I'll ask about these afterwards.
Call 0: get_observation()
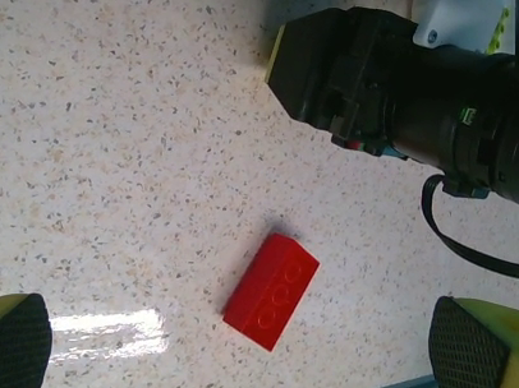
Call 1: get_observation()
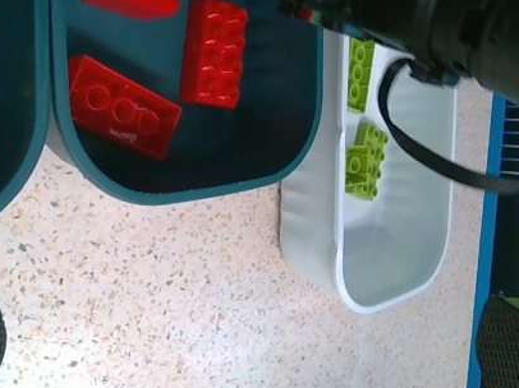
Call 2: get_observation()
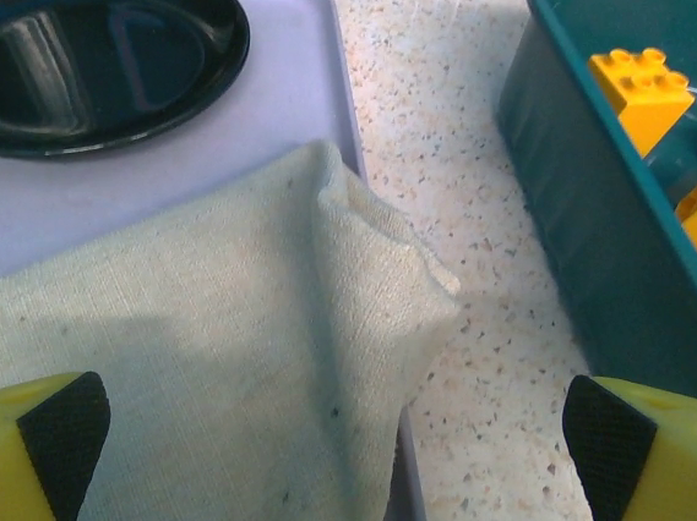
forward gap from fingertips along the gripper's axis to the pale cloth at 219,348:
33 millimeters.
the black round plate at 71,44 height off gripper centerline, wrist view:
48 millimeters up.
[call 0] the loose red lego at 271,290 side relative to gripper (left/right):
Right.
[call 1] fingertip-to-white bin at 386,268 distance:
353 millimeters.
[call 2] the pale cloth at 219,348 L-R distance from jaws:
32 millimeters left.
